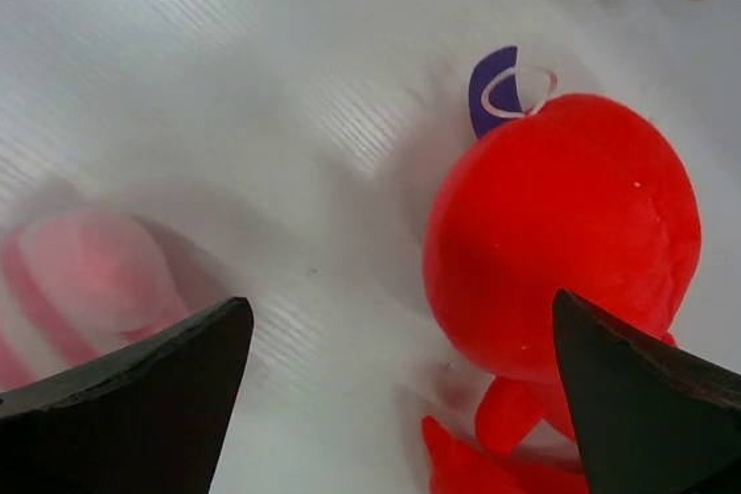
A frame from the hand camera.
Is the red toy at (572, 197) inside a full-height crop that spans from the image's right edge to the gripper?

yes

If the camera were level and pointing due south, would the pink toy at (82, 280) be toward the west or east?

east

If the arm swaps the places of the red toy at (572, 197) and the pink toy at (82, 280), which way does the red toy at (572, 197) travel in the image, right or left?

left

